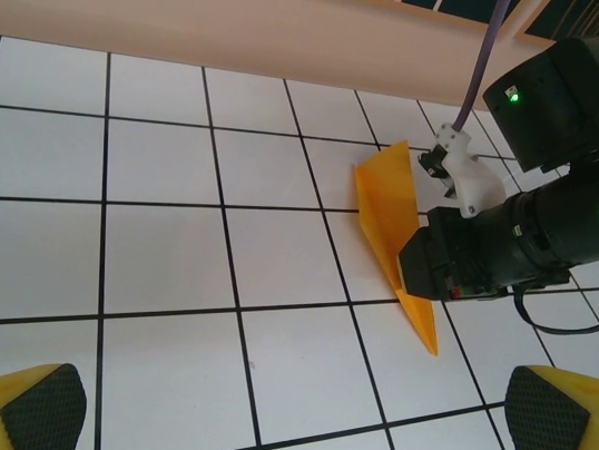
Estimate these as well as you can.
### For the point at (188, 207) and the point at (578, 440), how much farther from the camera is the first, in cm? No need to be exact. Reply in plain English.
The extra depth of the point at (188, 207) over the point at (578, 440) is 31 centimeters.

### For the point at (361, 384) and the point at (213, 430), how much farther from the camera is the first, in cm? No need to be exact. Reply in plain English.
The extra depth of the point at (361, 384) over the point at (213, 430) is 6 centimeters.

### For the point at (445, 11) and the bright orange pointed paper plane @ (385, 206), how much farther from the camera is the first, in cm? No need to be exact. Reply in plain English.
The extra depth of the point at (445, 11) over the bright orange pointed paper plane @ (385, 206) is 11 centimeters.

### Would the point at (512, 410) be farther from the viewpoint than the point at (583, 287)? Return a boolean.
false

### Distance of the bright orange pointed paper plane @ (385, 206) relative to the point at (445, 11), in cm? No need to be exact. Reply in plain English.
The distance of the point at (445, 11) from the bright orange pointed paper plane @ (385, 206) is about 28 centimeters.

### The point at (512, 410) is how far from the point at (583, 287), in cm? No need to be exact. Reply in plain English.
In the real scene, the point at (583, 287) and the point at (512, 410) are separated by 50 centimeters, point to point.

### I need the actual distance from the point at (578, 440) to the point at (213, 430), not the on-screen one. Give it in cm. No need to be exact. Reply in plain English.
The direct distance between the point at (578, 440) and the point at (213, 430) works out to 26 centimeters.

